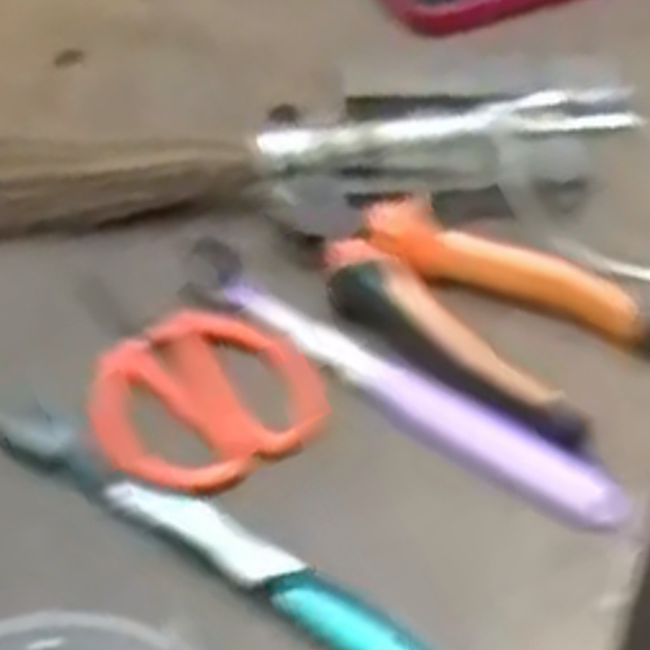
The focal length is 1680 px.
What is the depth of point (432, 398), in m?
0.56
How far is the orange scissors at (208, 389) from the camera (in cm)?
58.4
